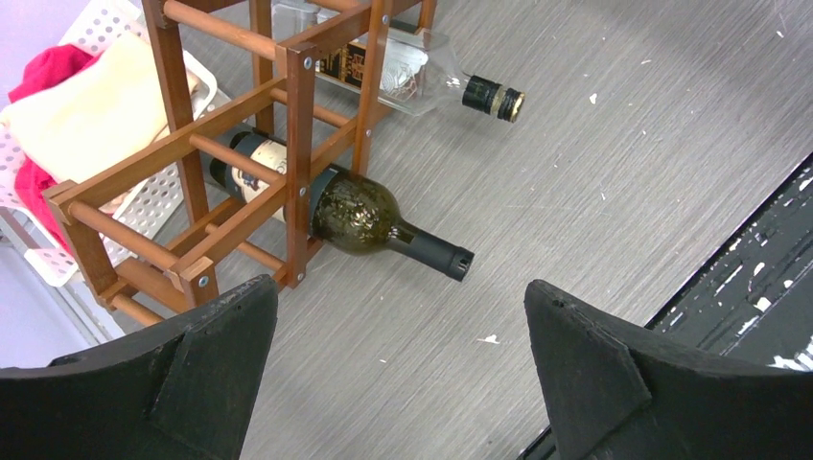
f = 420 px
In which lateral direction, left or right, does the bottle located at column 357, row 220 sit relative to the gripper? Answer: left
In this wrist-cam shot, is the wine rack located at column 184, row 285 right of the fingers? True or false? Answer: false
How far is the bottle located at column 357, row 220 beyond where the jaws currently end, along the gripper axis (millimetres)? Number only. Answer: 166
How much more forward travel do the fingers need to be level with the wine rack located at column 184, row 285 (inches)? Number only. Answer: 2.3
